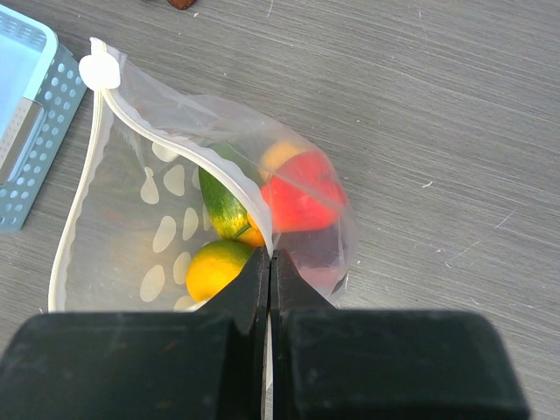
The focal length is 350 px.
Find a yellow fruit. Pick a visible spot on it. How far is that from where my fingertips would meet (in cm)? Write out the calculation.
Where the fingertips would meet: at (270, 255), depth ~ 14.9 cm
Yellow fruit: at (219, 262), depth ~ 27.9 cm
Forward = object depth - fingertip depth = 27.9 - 14.9 = 13.0 cm
Right of the fingertips ~ -4.3 cm
Down from the fingertips ~ 2.2 cm
Total distance = sqrt(forward**2 + right**2 + down**2) = sqrt(13.0**2 + (-4.3)**2 + 2.2**2) = 13.9 cm
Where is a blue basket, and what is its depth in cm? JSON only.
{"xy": [41, 87], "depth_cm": 30.0}
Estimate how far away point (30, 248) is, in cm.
37.4
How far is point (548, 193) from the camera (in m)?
0.37
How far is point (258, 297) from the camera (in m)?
0.09
